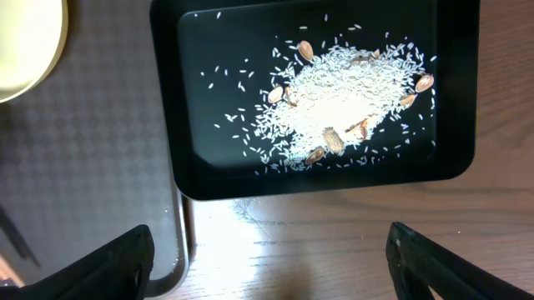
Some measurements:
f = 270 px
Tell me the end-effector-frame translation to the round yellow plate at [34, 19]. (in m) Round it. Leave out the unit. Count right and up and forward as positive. [-0.22, 0.08, 0.21]
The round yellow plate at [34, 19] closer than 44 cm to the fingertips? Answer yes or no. yes
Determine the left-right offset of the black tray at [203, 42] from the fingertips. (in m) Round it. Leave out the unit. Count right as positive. -0.06
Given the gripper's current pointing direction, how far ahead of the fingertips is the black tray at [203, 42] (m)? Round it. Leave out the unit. 0.21
